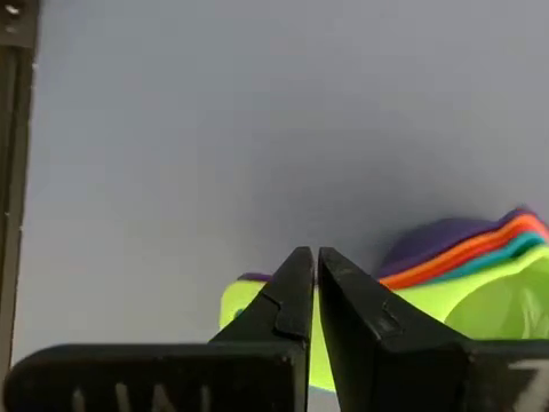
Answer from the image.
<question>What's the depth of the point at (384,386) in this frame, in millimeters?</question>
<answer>~55mm</answer>
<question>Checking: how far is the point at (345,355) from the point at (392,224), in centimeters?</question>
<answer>~11.3cm</answer>
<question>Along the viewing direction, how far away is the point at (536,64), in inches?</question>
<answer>~6.6in</answer>
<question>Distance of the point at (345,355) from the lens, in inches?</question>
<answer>~3.0in</answer>
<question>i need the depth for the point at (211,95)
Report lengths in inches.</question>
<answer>~7.0in</answer>
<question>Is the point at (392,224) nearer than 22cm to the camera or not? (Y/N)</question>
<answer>Y</answer>
